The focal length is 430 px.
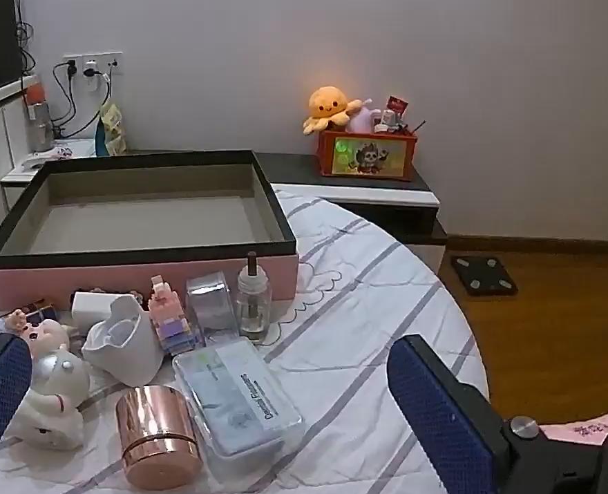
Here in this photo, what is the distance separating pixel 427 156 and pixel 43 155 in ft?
4.868

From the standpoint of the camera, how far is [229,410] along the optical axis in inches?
9.69

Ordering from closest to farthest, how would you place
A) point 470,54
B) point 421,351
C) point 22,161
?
point 421,351, point 22,161, point 470,54

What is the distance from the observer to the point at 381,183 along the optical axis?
1.423 m

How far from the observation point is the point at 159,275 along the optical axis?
13.28 inches

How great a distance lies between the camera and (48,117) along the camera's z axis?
1344 mm

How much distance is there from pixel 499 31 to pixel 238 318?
163.4 cm

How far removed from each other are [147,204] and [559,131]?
72.62 inches

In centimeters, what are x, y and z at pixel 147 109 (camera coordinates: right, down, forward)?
(-57.3, -51.7, 145.8)

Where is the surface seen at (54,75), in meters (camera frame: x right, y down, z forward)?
(-0.932, -0.662, 1.329)

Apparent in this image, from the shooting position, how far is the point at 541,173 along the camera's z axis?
1735 mm

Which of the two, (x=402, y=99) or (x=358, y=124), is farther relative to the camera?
(x=402, y=99)

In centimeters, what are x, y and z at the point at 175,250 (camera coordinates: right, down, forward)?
(-10.4, 0.3, 33.4)

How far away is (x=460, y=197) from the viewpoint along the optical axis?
176.1cm

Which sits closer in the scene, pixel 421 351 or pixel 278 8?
pixel 421 351

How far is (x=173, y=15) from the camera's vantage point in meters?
1.288

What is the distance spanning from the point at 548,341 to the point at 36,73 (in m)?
2.225

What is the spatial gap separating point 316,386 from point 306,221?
0.792 ft

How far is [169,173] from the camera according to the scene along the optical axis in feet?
1.720

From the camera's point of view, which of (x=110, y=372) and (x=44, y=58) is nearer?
(x=110, y=372)

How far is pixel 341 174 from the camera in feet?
4.723

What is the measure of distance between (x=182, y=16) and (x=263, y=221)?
3.854 ft

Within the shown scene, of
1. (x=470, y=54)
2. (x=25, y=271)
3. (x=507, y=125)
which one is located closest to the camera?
(x=25, y=271)
